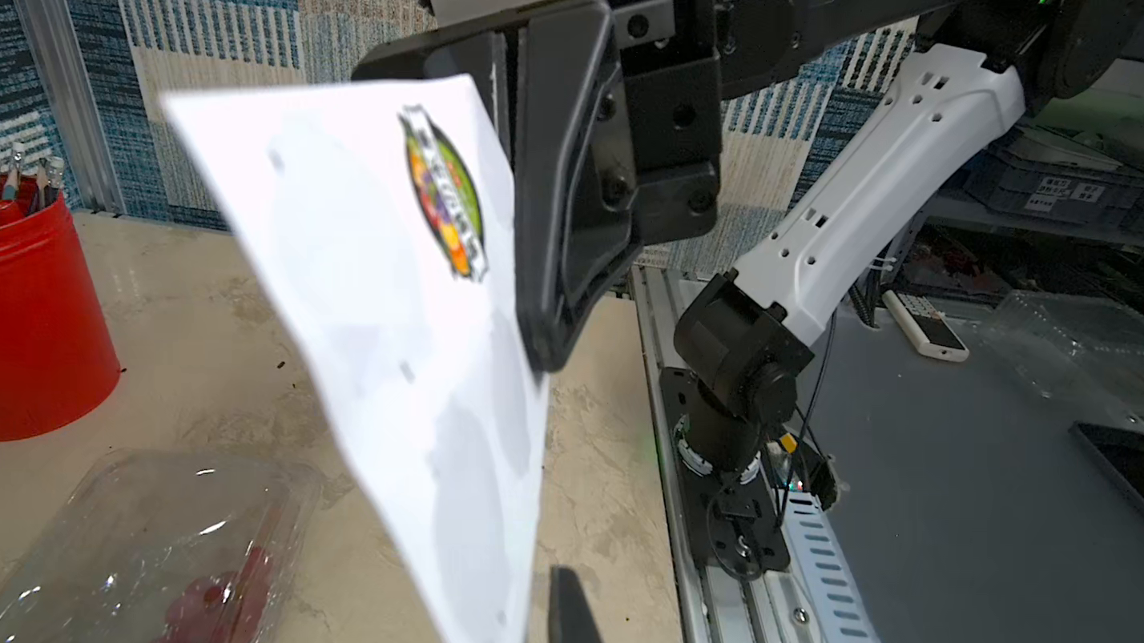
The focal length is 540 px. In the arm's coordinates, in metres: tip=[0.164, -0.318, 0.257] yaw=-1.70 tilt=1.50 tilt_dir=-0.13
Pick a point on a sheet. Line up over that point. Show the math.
Sheet: at (377, 293)
Where the gripper would land: (539, 596)
Error right in the picture ≈ -0.022 m
Error up in the picture ≈ -0.011 m (measured parallel to the ground, though from here the point appears above the landing spot)
Picture right, in the arm's axes = (cos(yaw), sin(yaw)) = (cos(-1.70), sin(-1.70)) = (-0.129, -0.992)
Picture up, in the arm's axes = (-sin(yaw), cos(yaw)) = (0.992, -0.129)
Move = error right × picture right + error up × picture up = -0.022 × (-0.129, -0.992) + (-0.011) × (0.992, -0.129) = (-0.008, 0.023) m
Goal = tip + move = (0.164, -0.318) + (-0.008, 0.023) = (0.156, -0.295) m
Distance to move = √((-0.008)² + 0.023²) = 0.024 m
Lined up to begin with (within 0.02 m)? 0.024 ≥ 0.02, so no
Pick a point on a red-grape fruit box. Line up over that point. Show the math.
Red-grape fruit box: at (129, 626)
Where the gripper would land: (539, 596)
Error right in the picture ≈ -0.217 m
Error up in the picture ≈ 0.117 m (measured parallel to the ground, though from here the point appears below the landing spot)
Picture right, in the arm's axes = (cos(yaw), sin(yaw)) = (cos(-1.70), sin(-1.70)) = (-0.129, -0.992)
Picture up, in the arm's axes = (-sin(yaw), cos(yaw)) = (0.992, -0.129)
Move = error right × picture right + error up × picture up = -0.217 × (-0.129, -0.992) + 0.117 × (0.992, -0.129) = (0.144, 0.200) m
Goal = tip + move = (0.164, -0.318) + (0.144, 0.200) = (0.308, -0.118) m
Distance to move = √(0.144² + 0.200²) = 0.246 m
Lined up to begin with (within 0.02 m)? 0.246 ≥ 0.02, so no
